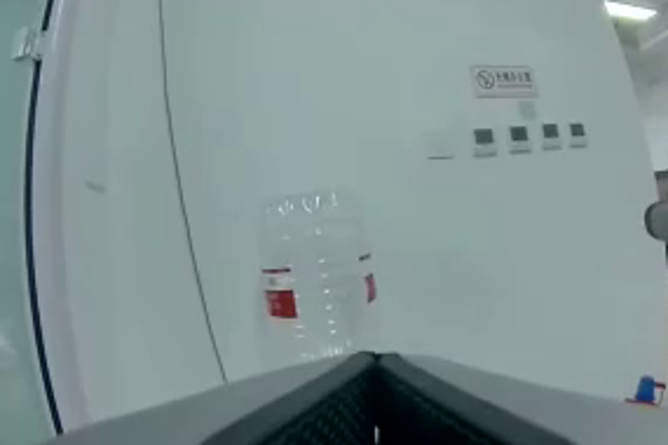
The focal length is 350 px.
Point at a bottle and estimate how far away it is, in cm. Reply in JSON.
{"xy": [315, 277], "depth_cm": 66.7}
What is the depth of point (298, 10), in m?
1.067
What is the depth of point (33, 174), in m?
0.610
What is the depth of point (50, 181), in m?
0.652
